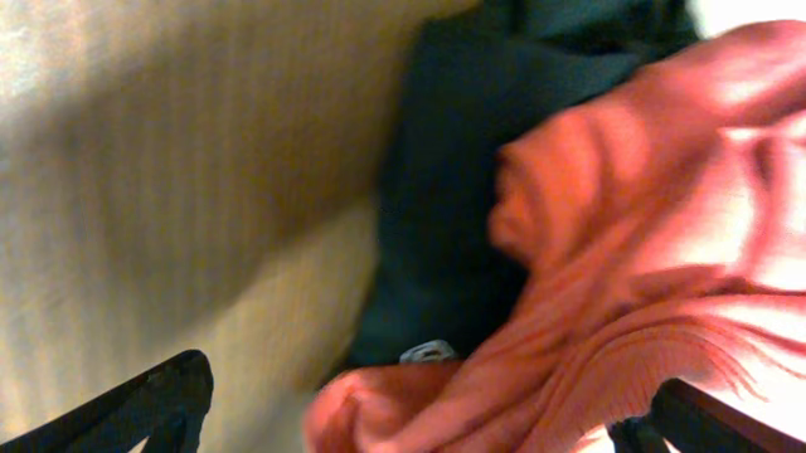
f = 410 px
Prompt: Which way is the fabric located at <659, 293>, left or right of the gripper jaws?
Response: Right

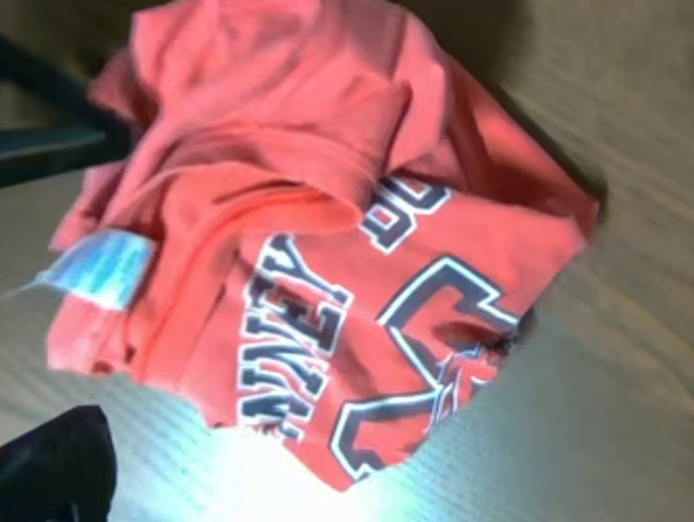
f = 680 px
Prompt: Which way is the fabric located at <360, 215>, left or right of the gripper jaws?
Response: Left

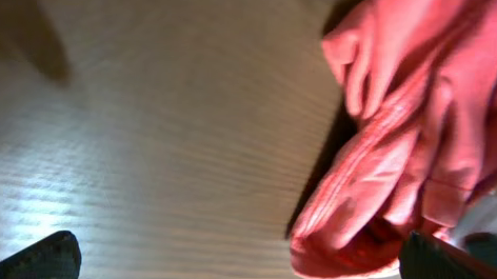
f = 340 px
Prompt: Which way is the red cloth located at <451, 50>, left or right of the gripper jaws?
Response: Right

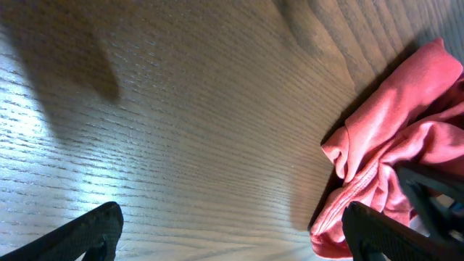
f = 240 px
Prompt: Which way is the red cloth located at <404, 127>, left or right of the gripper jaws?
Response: Right

